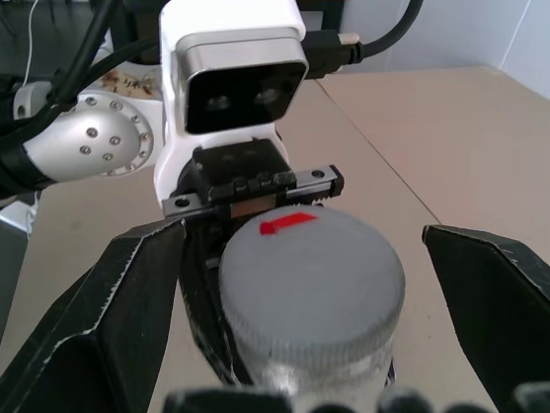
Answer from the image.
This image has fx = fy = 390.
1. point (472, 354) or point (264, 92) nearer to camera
Point (472, 354) is closest.
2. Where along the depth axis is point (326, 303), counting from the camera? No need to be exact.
It's about 95 millimetres away.
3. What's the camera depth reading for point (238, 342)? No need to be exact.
It's 96 millimetres away.
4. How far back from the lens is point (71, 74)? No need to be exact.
Around 141 millimetres.
